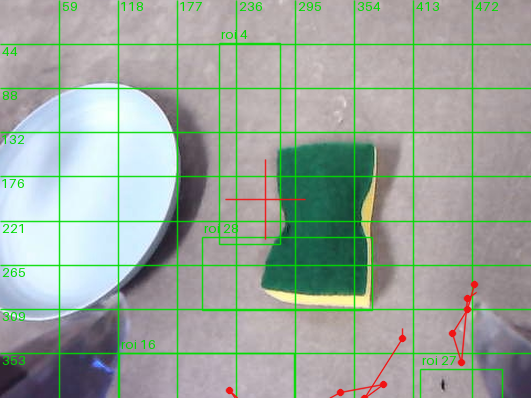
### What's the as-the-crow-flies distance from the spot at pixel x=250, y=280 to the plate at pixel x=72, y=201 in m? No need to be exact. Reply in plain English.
Straight-line distance, the spot at pixel x=250, y=280 to the plate at pixel x=72, y=201: 0.18 metres.

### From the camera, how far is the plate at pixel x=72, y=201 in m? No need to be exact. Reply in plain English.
Looking through the camera, the plate at pixel x=72, y=201 is about 0.43 metres away.

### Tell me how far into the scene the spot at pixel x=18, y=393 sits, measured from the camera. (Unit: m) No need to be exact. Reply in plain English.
The range from the camera to the spot at pixel x=18, y=393 is 0.08 metres.

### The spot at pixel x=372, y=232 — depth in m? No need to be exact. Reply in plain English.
In this image, the depth of the spot at pixel x=372, y=232 is roughly 0.32 metres.

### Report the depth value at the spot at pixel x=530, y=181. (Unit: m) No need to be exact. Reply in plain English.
The spot at pixel x=530, y=181 has a depth from the camera of 0.29 metres.

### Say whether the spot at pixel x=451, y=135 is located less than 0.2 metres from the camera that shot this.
nope

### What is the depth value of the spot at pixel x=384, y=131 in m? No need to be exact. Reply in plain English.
The depth of the spot at pixel x=384, y=131 is 0.34 metres.

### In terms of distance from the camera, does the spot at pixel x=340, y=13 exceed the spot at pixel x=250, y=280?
yep

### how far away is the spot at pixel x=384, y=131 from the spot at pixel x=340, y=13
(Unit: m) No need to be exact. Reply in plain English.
The distance of the spot at pixel x=340, y=13 from the spot at pixel x=384, y=131 is about 0.11 metres.

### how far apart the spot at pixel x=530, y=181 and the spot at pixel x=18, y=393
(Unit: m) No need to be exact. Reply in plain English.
Measured in 3D, the distance from the spot at pixel x=530, y=181 to the spot at pixel x=18, y=393 is 0.29 metres.

